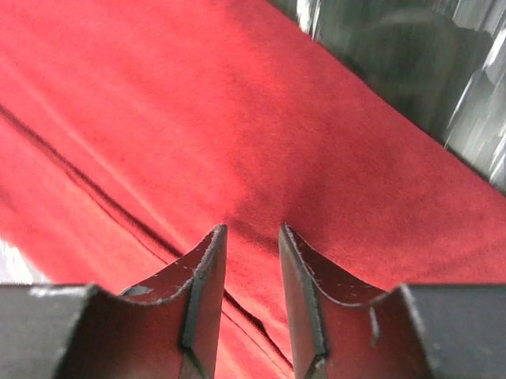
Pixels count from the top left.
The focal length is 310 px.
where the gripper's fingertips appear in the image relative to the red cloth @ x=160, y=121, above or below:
Below.
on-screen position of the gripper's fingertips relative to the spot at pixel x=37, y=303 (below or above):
Above.
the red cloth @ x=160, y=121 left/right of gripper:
Left.
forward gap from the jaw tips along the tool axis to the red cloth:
0.05 meters.
